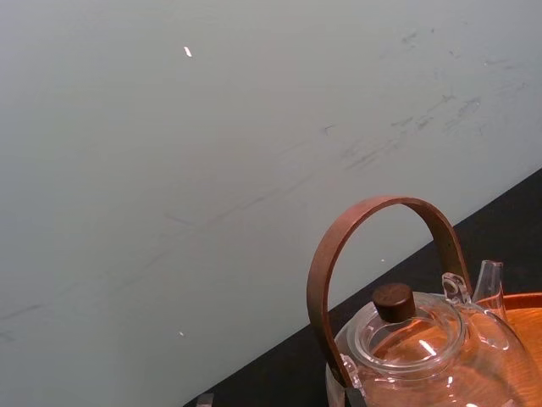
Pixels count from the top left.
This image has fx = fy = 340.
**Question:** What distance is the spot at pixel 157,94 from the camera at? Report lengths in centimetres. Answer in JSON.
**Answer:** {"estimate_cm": 36.5}

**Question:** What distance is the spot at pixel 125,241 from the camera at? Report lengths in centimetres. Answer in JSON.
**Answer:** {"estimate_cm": 38.8}

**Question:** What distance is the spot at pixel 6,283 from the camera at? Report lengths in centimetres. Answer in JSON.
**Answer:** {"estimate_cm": 37.0}

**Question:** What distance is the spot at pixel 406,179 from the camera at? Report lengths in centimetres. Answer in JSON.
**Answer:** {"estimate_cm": 46.5}

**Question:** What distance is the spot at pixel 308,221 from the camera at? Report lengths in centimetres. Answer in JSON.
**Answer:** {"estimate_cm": 43.9}

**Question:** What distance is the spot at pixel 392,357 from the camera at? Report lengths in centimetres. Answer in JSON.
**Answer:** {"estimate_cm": 20.8}

